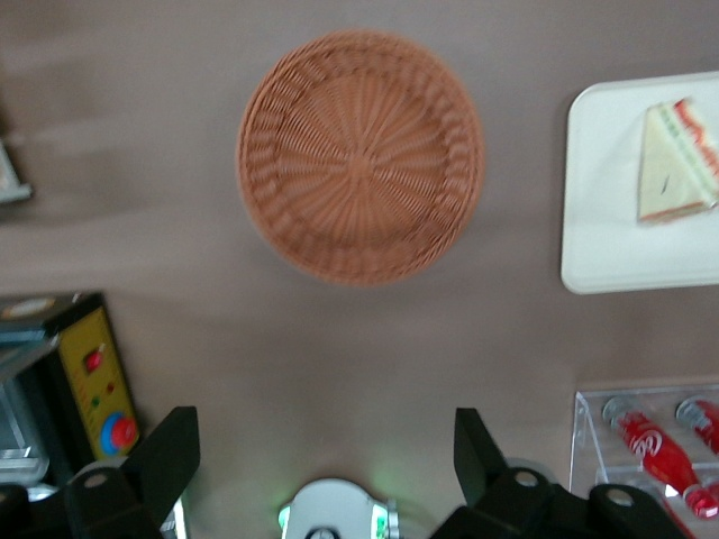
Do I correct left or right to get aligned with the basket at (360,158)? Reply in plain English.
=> Compared with the jaws, the basket at (360,158) is off to the right.
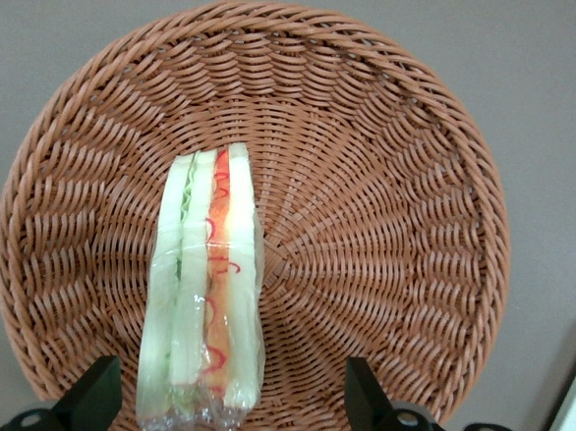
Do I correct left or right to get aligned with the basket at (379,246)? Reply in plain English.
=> Compared with the jaws, the basket at (379,246) is off to the right.
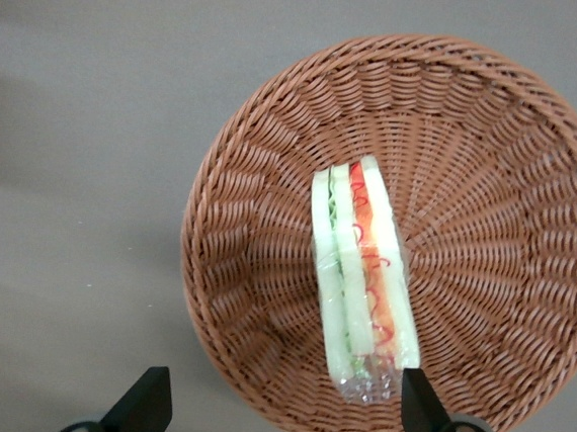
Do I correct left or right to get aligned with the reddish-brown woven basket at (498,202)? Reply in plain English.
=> Compared with the jaws, the reddish-brown woven basket at (498,202) is off to the right.
